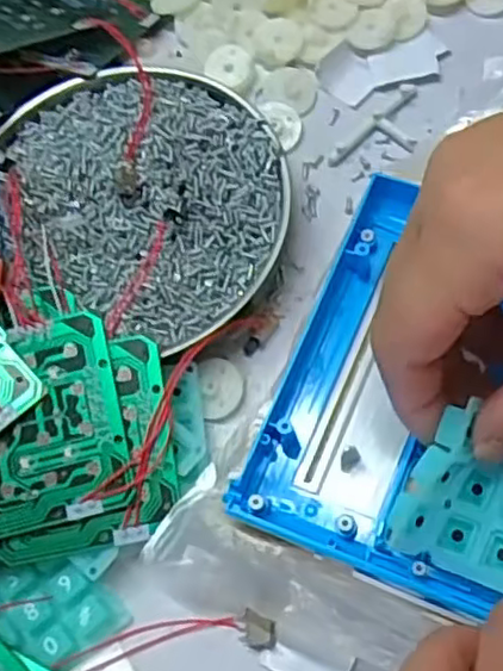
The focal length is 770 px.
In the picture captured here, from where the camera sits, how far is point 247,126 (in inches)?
12.46

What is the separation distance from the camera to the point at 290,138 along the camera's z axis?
340mm

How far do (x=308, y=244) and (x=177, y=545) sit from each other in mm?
134

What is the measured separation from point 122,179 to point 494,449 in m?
0.183

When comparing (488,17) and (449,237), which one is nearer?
(449,237)

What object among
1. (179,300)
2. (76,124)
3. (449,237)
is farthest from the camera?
(76,124)

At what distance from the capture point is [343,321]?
269 mm

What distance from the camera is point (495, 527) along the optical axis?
22.4 cm

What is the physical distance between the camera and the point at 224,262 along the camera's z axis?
30.6 cm

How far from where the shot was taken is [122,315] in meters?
0.301

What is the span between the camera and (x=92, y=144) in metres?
0.322

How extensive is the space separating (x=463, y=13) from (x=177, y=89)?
13.7 cm

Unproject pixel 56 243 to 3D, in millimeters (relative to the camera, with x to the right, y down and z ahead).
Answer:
(-78, -37, 317)

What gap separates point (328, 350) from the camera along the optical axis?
0.874ft

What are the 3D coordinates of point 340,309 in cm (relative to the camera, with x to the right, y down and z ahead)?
(3.1, -0.9, 27.1)

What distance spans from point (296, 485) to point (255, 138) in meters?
0.144

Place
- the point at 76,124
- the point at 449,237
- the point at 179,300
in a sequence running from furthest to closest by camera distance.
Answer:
the point at 76,124
the point at 179,300
the point at 449,237

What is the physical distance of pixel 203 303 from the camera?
29.9 cm

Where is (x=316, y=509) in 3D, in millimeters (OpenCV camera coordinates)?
(21, 56, 244)

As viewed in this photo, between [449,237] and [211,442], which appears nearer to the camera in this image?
[449,237]

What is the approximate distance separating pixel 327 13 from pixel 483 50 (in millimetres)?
73

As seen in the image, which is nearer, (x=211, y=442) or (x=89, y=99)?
(x=211, y=442)

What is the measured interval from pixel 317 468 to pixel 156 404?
0.063m
